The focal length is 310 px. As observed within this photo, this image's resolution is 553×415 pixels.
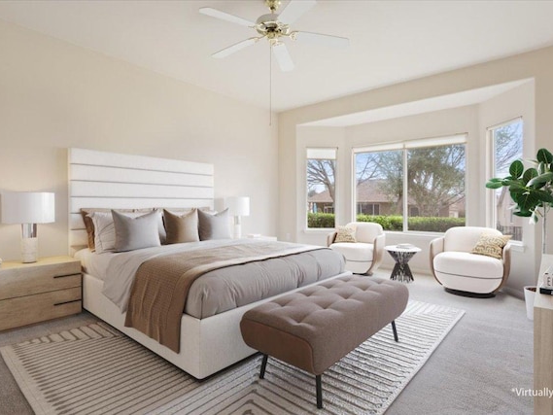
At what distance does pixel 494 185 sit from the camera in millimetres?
3328

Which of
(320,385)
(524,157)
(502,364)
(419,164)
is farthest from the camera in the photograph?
(419,164)

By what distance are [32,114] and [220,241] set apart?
2383 millimetres

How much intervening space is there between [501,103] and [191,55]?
165 inches

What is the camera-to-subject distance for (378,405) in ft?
5.70

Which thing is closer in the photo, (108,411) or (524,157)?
(108,411)

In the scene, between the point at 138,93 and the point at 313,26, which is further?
the point at 138,93

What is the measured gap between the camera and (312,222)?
20.2 ft

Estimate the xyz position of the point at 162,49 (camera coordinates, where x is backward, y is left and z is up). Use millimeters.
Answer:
(-3653, 1322, 1848)

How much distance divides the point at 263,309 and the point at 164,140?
3.33m

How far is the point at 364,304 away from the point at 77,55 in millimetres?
4063

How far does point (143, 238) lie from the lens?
319 centimetres

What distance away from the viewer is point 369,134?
5.77 metres

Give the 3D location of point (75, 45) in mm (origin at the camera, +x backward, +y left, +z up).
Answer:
(-3607, 2295, 1856)

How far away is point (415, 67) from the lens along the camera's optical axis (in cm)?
407

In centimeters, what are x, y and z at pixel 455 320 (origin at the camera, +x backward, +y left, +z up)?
(-298, -175, -110)

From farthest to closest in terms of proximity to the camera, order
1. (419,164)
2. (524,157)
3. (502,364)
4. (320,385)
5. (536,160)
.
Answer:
(419,164)
(524,157)
(536,160)
(502,364)
(320,385)

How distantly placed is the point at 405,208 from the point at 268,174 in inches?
103

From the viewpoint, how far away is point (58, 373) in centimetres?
213

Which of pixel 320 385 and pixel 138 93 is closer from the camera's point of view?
pixel 320 385

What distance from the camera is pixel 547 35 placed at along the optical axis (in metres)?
3.25

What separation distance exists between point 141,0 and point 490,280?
460 centimetres

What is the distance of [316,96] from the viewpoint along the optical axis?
17.4ft
